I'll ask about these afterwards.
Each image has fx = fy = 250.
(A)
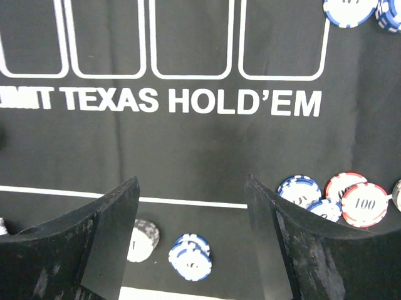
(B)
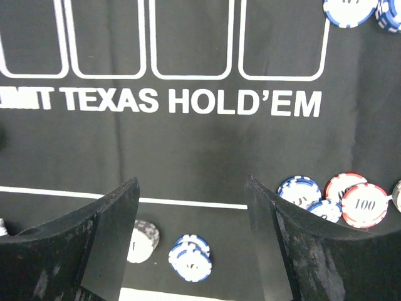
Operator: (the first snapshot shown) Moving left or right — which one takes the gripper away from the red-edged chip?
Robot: Left.
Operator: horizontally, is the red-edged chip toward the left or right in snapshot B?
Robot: Right.
